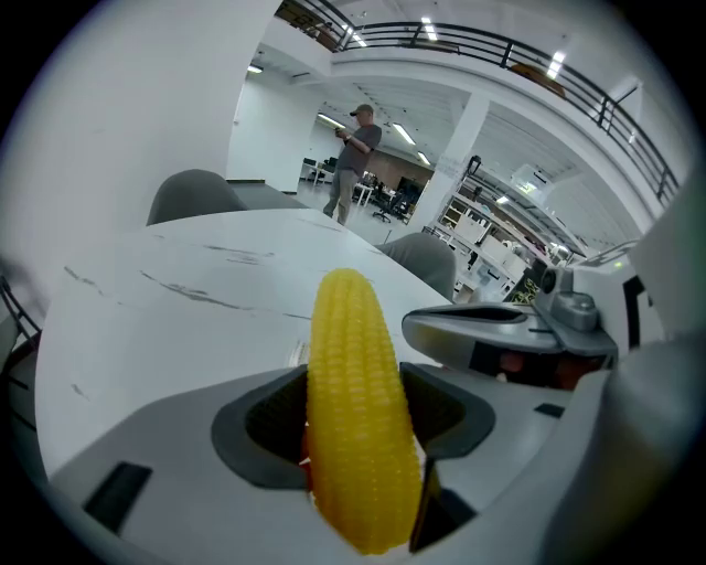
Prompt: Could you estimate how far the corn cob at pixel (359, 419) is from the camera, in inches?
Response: 2.3in.

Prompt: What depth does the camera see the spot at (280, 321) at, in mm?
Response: 190mm.

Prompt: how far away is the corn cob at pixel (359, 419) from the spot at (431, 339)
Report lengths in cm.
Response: 6.9cm.

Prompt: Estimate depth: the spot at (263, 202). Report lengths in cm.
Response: 250.0cm.

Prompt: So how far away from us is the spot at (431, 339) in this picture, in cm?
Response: 10.1cm.

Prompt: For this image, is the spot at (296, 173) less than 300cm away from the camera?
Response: No.

